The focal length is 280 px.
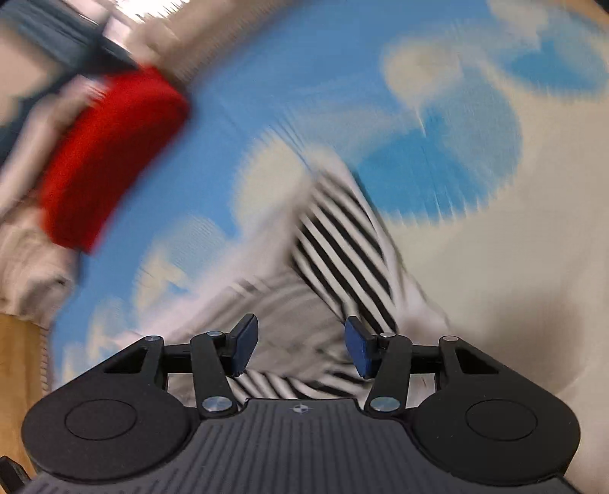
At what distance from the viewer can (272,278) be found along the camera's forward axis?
338mm

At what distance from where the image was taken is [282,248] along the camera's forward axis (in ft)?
1.13

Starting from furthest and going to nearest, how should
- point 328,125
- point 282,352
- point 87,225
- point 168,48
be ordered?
point 168,48 → point 87,225 → point 328,125 → point 282,352

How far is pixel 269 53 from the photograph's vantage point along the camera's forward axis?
59.3 centimetres

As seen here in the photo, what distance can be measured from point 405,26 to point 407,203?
0.41 metres

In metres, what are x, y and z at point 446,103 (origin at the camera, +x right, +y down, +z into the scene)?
(0.188, -0.198, 0.296)

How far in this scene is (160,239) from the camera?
526 mm

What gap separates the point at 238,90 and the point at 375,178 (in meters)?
0.47

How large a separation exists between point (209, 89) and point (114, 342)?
2.353 feet

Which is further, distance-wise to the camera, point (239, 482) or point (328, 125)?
point (328, 125)

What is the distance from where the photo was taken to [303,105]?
17.12 inches

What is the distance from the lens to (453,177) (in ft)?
0.88

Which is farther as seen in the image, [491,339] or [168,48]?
[168,48]

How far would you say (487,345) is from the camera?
0.656 ft

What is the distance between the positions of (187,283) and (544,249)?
1.568 ft

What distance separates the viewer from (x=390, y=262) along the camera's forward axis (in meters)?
0.28

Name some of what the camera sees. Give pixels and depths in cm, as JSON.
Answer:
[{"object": "folded red garment", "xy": [110, 151], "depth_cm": 56.7}]

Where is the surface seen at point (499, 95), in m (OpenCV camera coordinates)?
(0.257, -0.208, 0.257)
